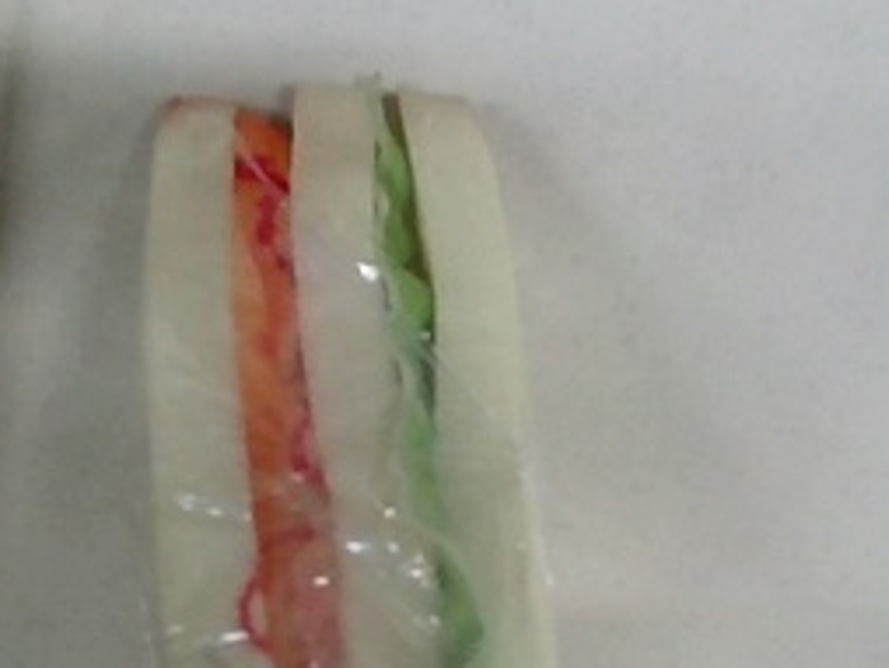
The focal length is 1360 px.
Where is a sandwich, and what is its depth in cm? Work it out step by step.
Pixel: (355, 645)
Opposite edges: (161, 651), (545, 615)
Size in pixels = √((545 - 161)² + (651 - 615)²) = 386 px
Real size ≈ 4.0 cm
Distance from the camera = focal length · real size / size in pixels = 1360 · 4.0 / 386 = 14.1 cm
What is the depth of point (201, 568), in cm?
14.2
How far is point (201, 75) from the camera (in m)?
0.210
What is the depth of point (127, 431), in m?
0.222
